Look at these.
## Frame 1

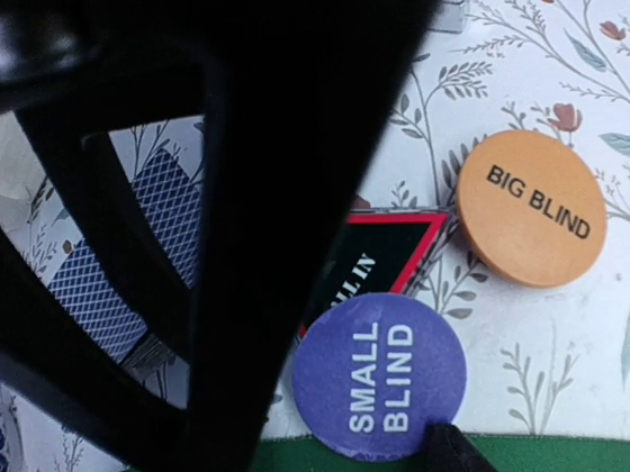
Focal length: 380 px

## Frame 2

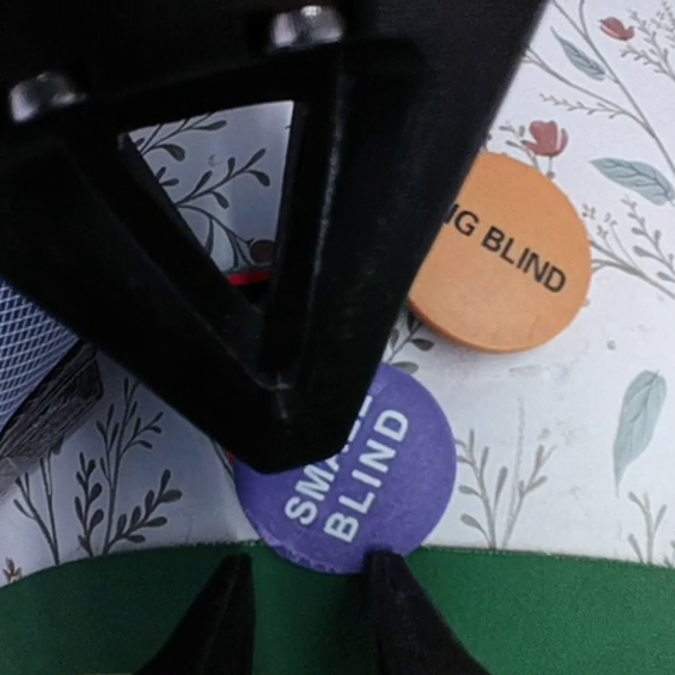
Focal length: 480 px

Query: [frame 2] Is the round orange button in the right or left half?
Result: right
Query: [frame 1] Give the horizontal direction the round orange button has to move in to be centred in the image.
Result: left
